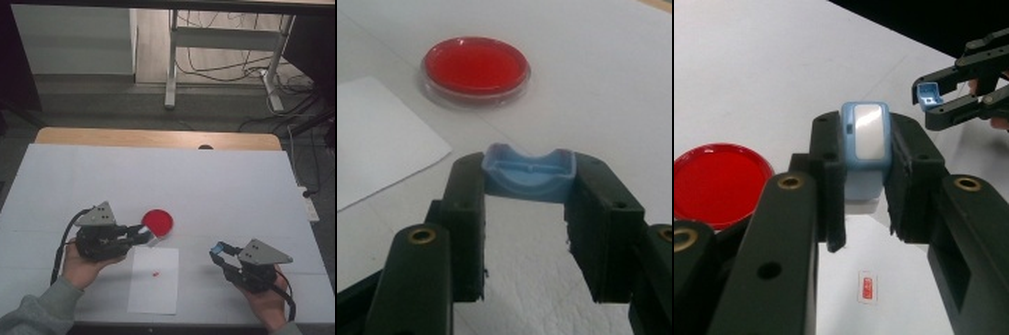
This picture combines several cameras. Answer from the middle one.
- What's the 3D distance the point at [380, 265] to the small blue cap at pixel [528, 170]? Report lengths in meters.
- The distance of the point at [380, 265] from the small blue cap at pixel [528, 170] is about 0.098 m.
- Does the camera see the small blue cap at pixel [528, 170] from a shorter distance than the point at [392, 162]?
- yes
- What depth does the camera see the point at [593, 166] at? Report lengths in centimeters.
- Along the camera's viewing axis, the point at [593, 166] is 8.6 cm out.
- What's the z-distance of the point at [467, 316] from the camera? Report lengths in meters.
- The distance between the lens and the point at [467, 316] is 0.138 m.
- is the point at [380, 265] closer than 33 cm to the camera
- yes
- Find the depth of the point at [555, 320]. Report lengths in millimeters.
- The depth of the point at [555, 320] is 141 mm.
